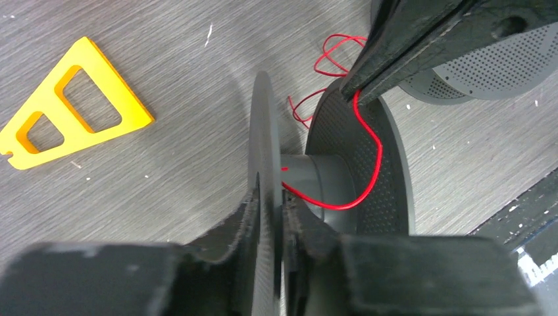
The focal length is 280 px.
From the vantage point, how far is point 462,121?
353 mm

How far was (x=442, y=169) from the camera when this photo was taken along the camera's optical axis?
1.165ft

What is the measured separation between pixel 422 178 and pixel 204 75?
0.931 feet

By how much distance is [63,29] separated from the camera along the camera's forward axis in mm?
268

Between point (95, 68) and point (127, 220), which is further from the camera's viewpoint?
point (127, 220)

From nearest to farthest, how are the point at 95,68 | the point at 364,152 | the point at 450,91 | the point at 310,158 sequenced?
the point at 364,152, the point at 310,158, the point at 95,68, the point at 450,91

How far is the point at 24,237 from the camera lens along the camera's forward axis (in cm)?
28.0

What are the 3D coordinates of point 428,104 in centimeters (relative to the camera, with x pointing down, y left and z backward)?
(-6.6, -18.2, -34.3)

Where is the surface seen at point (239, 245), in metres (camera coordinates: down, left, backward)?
(0.023, 0.010, -0.075)

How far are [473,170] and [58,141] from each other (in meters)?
0.48

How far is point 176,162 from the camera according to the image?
0.979ft

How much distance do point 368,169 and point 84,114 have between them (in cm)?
27.2

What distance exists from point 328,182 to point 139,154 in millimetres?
206

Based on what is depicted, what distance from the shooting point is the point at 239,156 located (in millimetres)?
309

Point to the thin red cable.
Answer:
(368, 131)

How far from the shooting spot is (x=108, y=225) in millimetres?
292

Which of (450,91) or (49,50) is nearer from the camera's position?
(49,50)

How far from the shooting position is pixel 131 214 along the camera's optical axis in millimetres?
296
